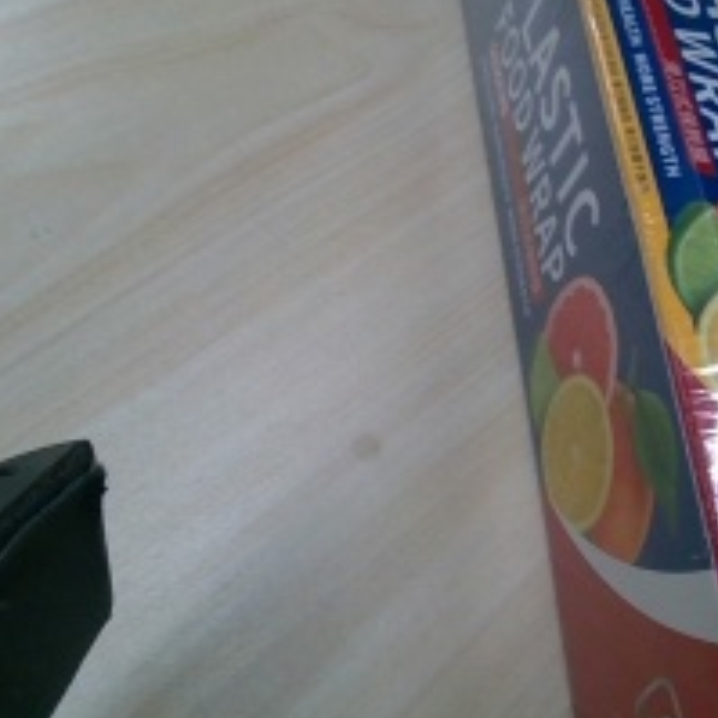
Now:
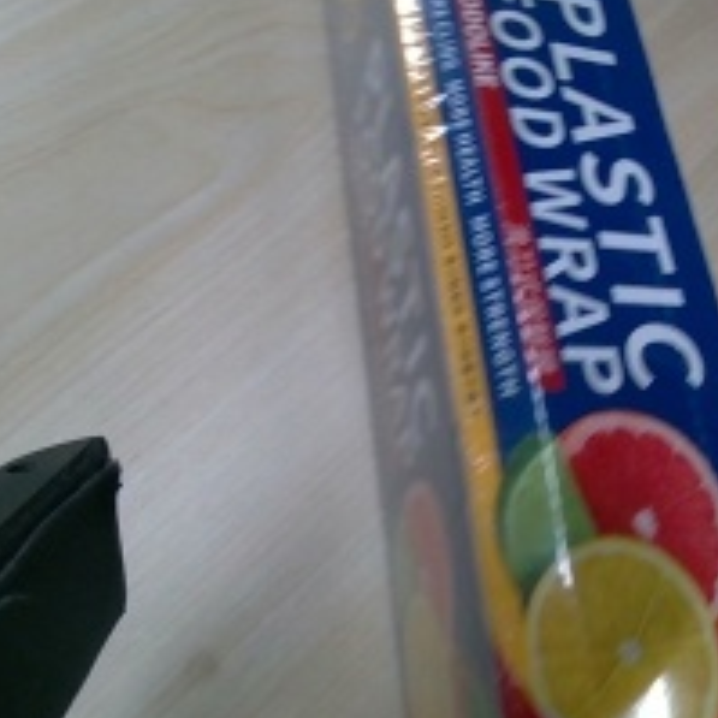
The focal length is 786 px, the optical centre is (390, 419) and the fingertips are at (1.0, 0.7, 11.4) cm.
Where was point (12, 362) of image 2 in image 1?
[183, 203]
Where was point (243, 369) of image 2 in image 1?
[396, 220]
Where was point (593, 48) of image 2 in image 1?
out of view
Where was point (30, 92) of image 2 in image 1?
out of view
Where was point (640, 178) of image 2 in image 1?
out of view
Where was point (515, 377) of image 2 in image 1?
[677, 164]
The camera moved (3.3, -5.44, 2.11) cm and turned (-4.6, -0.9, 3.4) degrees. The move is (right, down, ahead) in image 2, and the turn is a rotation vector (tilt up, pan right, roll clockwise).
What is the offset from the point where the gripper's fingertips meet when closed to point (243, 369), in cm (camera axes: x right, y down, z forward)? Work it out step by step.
Same point in image 1: (396, 220)
Lens distortion: small
Without the rotation = (396, 220) rotated by (4.6, 0.9, -3.4) degrees = (395, 151)
Disparity in y = 151 − 369 = -218 px
Pixels from centre = 151 − 419 = -268 px
Depth = (focal length × move down − pixels from centre × move ahead) ÷ disparity = (786 × (-5.44) − (-268) × 2.11) ÷ (-218) = (-4275.84 − (-565.48)) ÷ (-218) = -3710.36 ÷ (-218) = 17.0 cm
Right of the camera = (x − centre x) × depth ÷ focal length = (243 − 390) × 17.0 ÷ 786 = -3.2 cm
Down from the camera = (y − centre y) × depth ÷ focal length = (369 − 419) × 17.0 ÷ 786 = -1.1 cm
Offset = (right, down, depth) − fingertips = (-3.2, -1.1, 17.0) − (1.0, 0.7, 11.4) = (-4.2, -1.8, 5.6) cm
Would closing now pinch that exact spot? no
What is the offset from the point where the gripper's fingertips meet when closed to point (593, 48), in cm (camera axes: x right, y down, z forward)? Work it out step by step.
Same point in image 1: out of view, so can't triangulate
Depth by eye ≈ 14.7 cm
Right of the camera = (x − centre x) × depth ÷ focal length = (593 − 390) × 14.7 ÷ 786 = 3.8 cm
Down from the camera = (y − centre y) × depth ÷ focal length = (48 − 419) × 14.7 ÷ 786 = -6.9 cm
Offset = (right, down, depth) − fingertips = (3.8, -6.9, 14.7) − (1.0, 0.7, 11.4) = (2.8, -7.6, 3.3) cm
Would closing now pinch that exact spot? no
